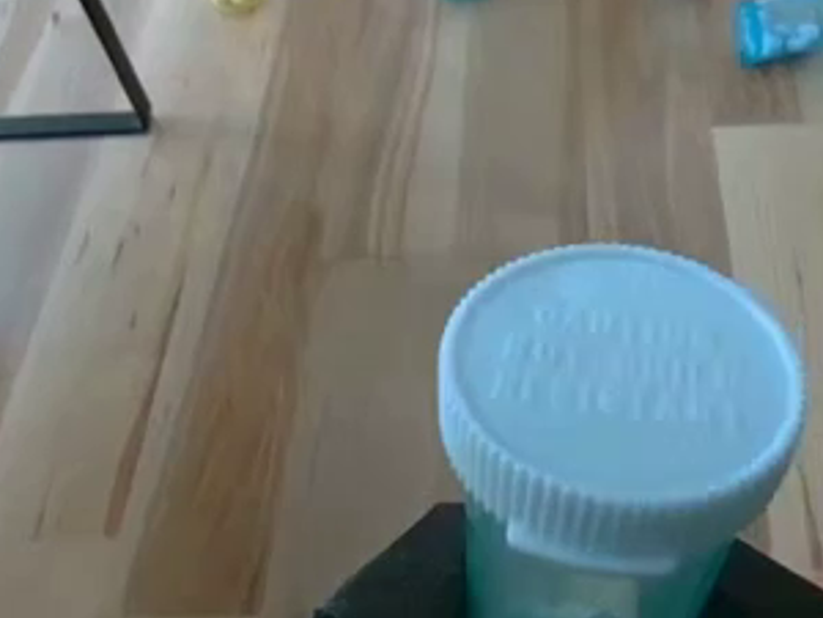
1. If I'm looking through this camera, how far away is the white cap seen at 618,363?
Approx. 7 cm.
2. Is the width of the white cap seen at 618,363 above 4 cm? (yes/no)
No.
